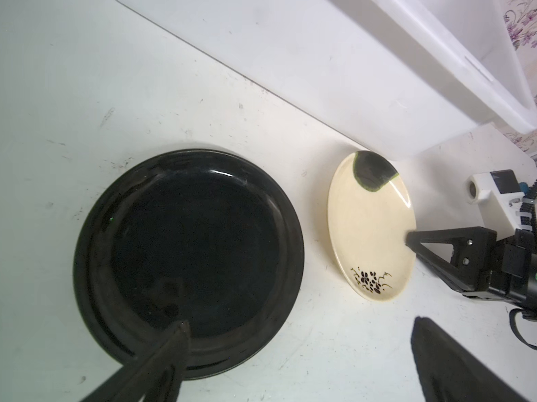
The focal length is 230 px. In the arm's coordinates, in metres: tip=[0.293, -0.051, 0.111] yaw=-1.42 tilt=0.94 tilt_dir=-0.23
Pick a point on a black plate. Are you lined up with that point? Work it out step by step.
Black plate: at (188, 262)
Spot straight below the gripper: (243, 319)
Error right in the picture ≈ -0.043 m
Error up in the picture ≈ 0.037 m
Picture right, in the arm's axes = (cos(yaw), sin(yaw)) = (cos(-1.42), sin(-1.42)) = (0.150, -0.989)
Picture up, in the arm's axes = (-sin(yaw), cos(yaw)) = (0.989, 0.150)
Move = error right * picture right + error up * picture up = -0.043 * (0.150, -0.989) + 0.037 * (0.989, 0.150) = (0.030, 0.048) m
New position = tip + move = (0.293, -0.051) + (0.030, 0.048) = (0.323, -0.003) m
Distance to move = sqrt(0.030^2 + 0.048^2) = 0.057 m
Lined up (within 0.02 m)? 0.057 >= 0.02, so no
